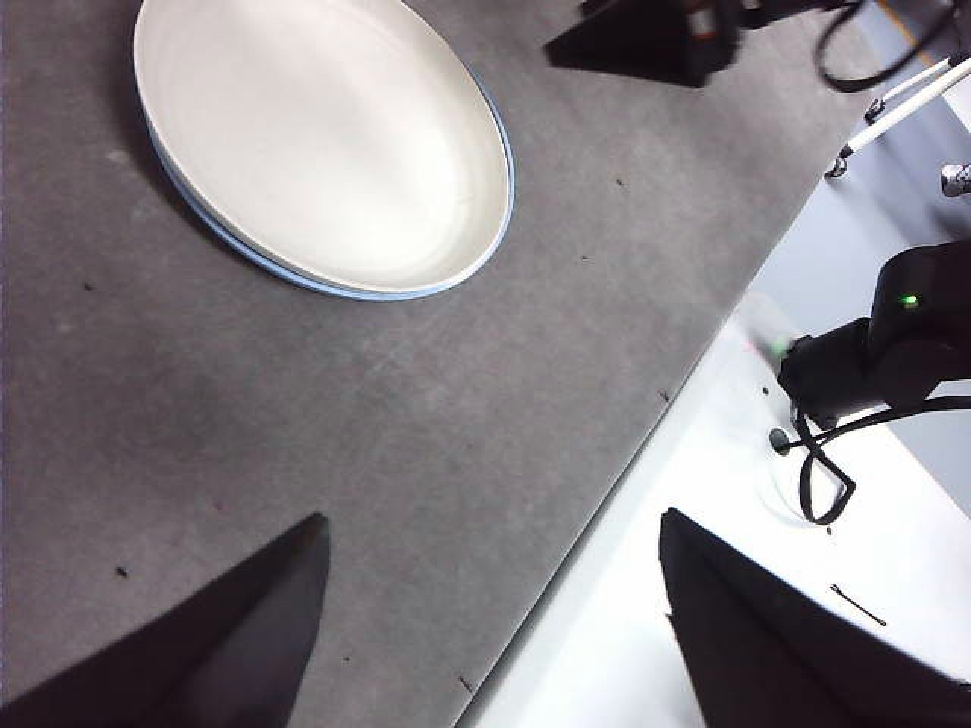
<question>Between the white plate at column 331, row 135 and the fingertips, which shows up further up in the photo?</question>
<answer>the white plate at column 331, row 135</answer>
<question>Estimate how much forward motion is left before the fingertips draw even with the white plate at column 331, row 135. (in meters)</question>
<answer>around 0.298 m</answer>
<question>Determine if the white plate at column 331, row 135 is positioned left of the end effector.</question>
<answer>yes</answer>
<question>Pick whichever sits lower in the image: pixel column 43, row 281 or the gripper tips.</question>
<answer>the gripper tips</answer>
